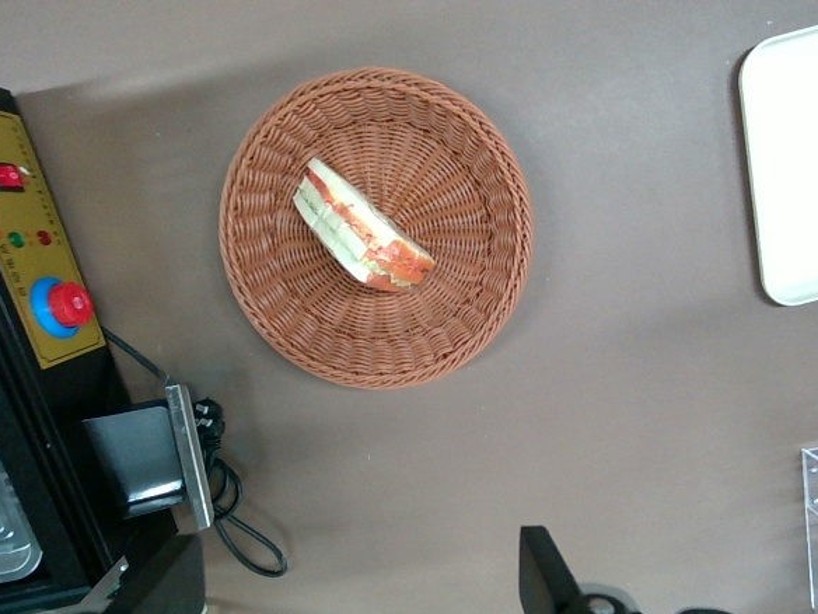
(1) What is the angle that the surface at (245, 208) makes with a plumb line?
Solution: 29°.
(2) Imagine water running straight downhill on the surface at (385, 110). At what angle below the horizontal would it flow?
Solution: 60°.
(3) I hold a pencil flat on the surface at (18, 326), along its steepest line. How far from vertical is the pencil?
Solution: 15°.
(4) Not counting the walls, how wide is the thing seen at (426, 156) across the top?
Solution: 27.5 cm.
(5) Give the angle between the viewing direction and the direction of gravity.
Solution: 10°.
